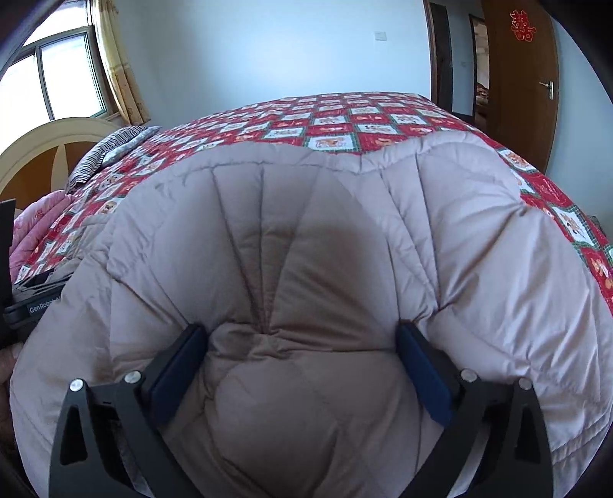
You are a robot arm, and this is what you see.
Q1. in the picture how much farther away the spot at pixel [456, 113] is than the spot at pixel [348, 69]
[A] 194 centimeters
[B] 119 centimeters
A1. B

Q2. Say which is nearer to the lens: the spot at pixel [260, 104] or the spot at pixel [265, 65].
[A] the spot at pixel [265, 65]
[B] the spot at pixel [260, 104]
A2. B

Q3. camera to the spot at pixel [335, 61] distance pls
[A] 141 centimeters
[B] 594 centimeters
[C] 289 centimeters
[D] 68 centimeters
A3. A

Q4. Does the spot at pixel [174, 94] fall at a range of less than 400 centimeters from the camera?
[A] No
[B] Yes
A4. B

